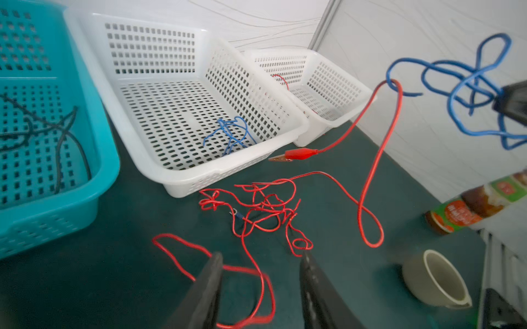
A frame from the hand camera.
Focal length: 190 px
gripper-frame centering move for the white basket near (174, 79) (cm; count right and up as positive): [-19.2, 4.7]
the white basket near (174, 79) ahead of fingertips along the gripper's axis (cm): 39.9
